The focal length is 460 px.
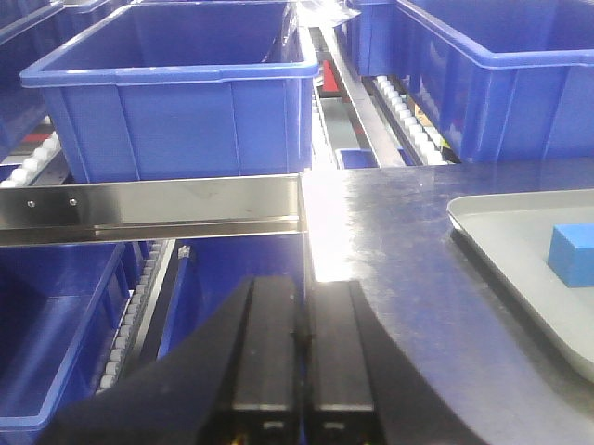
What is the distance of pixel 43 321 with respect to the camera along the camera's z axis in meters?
1.231

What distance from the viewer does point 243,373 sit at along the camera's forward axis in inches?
3.30

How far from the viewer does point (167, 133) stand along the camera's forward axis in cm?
58.9

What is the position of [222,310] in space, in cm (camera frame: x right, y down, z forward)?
(-1.4, 2.5, 10.4)

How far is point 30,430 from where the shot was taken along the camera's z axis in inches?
29.65

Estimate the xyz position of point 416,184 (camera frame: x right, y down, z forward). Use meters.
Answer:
(0.157, -0.020, 0.556)

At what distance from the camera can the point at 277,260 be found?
3.985ft

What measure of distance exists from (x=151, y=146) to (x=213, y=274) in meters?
0.685

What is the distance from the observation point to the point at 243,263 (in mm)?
1214

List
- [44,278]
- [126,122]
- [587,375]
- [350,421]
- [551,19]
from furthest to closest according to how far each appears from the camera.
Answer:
[44,278] > [551,19] > [126,122] > [587,375] > [350,421]

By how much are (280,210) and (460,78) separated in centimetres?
31.0

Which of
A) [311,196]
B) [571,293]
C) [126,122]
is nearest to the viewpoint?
[571,293]

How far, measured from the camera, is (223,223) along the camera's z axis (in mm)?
667

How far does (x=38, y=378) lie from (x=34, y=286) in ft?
1.099

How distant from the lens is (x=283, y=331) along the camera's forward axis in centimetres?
9.7

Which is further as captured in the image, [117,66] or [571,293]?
[117,66]

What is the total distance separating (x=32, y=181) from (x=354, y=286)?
2.351ft

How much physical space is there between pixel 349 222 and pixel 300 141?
0.179m

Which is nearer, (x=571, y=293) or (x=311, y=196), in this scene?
(x=571, y=293)

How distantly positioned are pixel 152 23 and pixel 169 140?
496mm

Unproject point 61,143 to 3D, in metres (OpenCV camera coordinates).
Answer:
(-0.287, -0.074, 0.593)

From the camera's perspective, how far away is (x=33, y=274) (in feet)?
4.192

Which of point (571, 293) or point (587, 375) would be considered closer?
point (587, 375)
